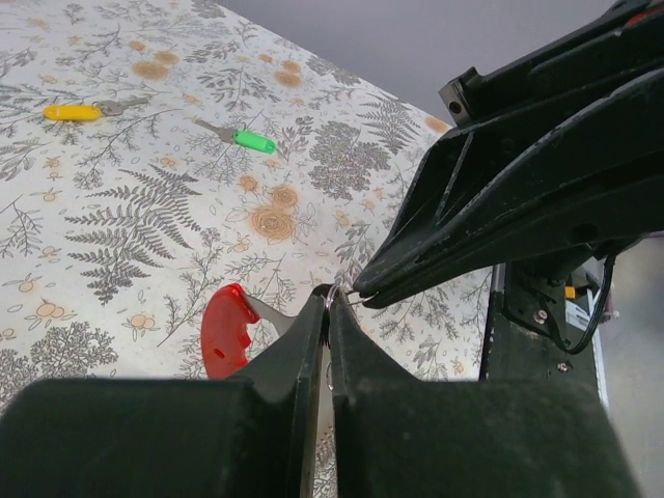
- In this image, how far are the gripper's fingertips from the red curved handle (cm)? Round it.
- 6cm
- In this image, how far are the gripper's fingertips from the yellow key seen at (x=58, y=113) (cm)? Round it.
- 39cm
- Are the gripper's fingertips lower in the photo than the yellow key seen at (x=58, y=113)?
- yes
